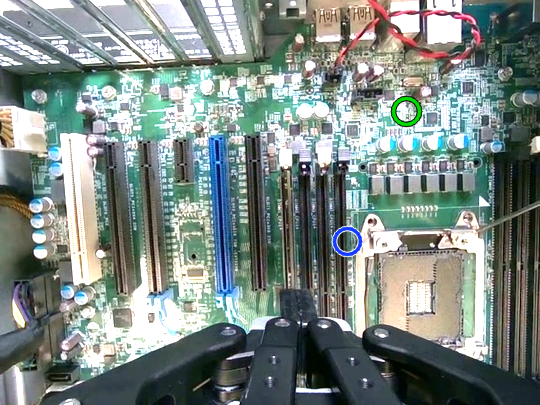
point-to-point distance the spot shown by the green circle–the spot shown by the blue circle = 8.3 cm
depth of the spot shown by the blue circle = 19.8 cm
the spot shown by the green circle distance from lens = 19.2 cm
